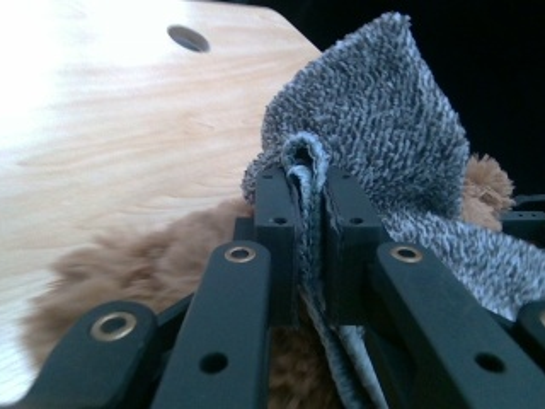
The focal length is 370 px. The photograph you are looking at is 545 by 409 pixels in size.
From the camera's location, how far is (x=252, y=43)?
48.9cm

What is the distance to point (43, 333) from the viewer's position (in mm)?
175

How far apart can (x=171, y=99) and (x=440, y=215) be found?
26.9 centimetres

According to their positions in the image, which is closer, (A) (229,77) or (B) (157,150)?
(B) (157,150)

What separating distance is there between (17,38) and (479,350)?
367 mm

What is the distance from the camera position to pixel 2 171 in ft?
0.714

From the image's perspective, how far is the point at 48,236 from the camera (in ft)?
0.674

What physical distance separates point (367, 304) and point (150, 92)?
11.81 inches

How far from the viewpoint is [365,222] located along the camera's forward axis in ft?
0.271

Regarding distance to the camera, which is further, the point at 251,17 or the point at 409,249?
the point at 251,17

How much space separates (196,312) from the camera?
60mm

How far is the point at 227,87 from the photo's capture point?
0.390 metres

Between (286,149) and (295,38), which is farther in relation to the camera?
(295,38)

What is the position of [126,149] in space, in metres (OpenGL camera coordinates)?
(-0.106, 0.041, -0.272)

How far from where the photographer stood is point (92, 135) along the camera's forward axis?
26.6 cm

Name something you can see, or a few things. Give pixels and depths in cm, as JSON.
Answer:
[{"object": "cloth", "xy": [378, 128], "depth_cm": 12.2}]

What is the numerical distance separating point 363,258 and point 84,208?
0.645 ft

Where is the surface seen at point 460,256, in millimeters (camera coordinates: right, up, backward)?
(60, -16, -115)
